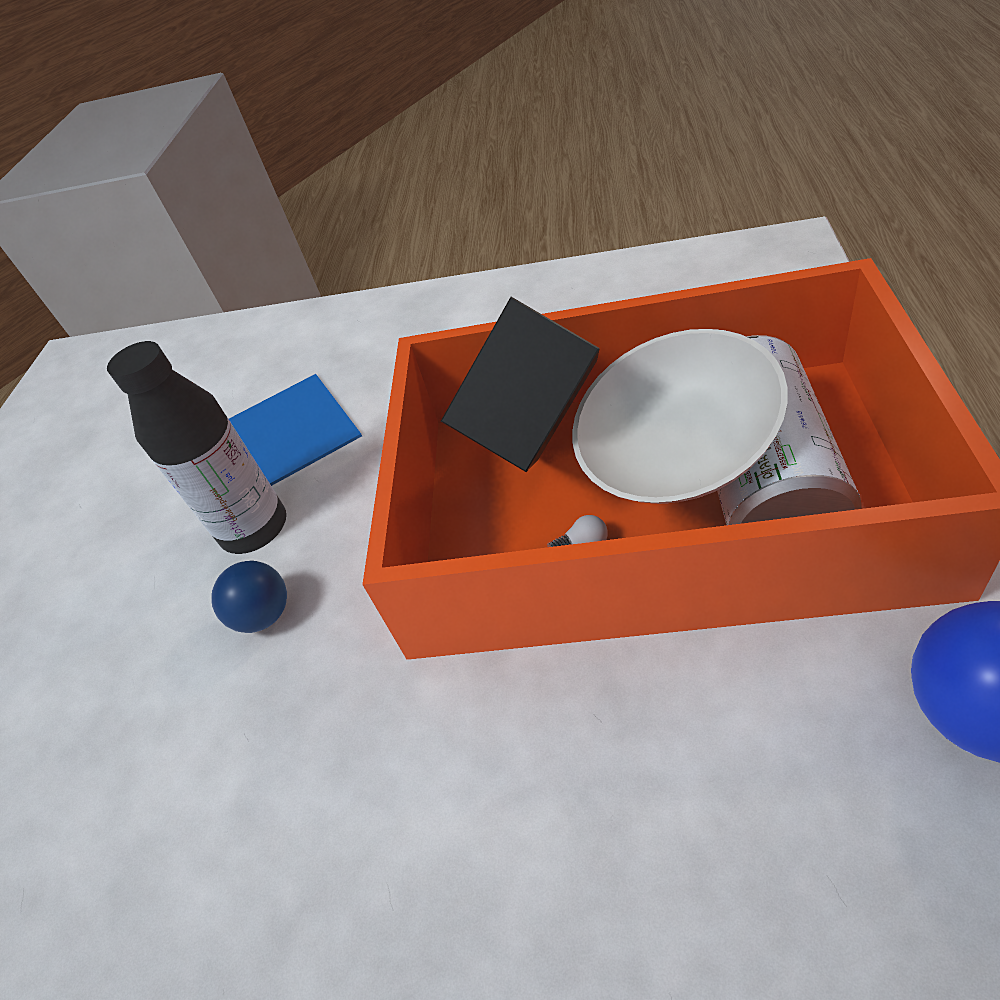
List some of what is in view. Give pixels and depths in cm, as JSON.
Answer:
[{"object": "tile", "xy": [294, 429], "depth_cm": 56.4}, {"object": "bowl", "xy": [680, 416], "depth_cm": 41.0}]

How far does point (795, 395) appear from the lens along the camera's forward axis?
15.57 inches

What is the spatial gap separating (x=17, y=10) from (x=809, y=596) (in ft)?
9.087

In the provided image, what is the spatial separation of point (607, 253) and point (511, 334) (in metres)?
0.309

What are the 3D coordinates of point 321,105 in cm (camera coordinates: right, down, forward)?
(-73.6, -162.7, 301.5)

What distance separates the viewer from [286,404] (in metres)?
0.587

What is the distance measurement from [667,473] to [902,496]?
14.0cm

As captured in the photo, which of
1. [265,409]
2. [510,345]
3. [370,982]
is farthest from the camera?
[265,409]

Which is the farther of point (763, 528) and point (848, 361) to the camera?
point (848, 361)

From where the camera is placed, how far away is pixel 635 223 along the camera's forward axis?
7.636 feet

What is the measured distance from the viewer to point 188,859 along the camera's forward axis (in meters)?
0.362

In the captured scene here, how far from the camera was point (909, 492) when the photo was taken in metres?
0.414

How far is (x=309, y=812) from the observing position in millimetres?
365

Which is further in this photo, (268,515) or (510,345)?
(268,515)

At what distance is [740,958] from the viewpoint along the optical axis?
0.291 meters

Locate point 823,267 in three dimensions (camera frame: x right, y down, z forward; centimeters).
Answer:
(19.9, -14.3, 44.9)

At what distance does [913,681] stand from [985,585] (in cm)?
8.0

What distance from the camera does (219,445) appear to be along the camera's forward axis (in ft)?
1.427
